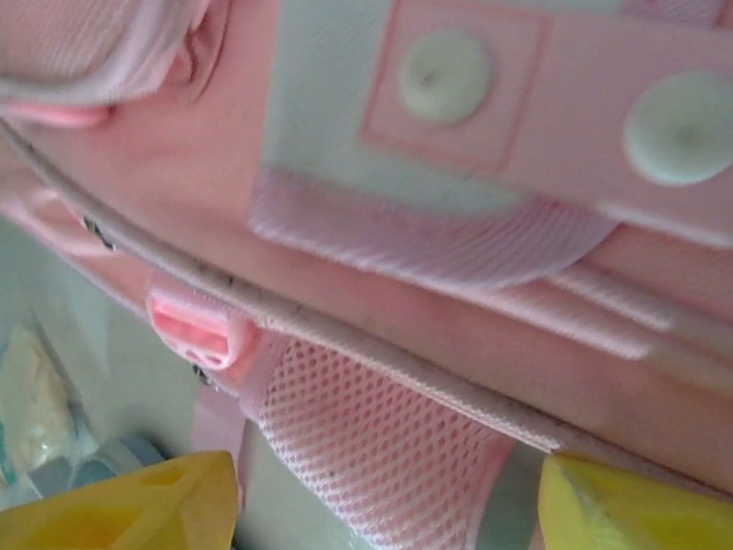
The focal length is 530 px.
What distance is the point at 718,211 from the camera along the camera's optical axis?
68 mm

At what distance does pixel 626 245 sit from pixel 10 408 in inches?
15.82

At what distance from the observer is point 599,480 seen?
7.7 cm

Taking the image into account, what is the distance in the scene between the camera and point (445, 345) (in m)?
0.10

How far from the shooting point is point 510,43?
0.08 meters

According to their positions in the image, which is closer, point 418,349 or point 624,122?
point 624,122

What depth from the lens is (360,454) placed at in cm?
11.2

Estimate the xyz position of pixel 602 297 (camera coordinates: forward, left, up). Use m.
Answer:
(0.078, -0.036, -0.003)

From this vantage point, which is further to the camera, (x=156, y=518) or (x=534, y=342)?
(x=534, y=342)

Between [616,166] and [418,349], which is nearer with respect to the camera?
[616,166]

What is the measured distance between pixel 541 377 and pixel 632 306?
2.0 cm

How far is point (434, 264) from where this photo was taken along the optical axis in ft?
0.28

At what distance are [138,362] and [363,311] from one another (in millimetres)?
205

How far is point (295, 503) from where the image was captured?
22.7 cm

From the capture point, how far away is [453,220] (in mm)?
86

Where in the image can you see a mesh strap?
(400, 465)

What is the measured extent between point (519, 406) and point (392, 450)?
31 mm

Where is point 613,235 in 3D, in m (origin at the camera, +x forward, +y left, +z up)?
(0.078, -0.037, 0.006)
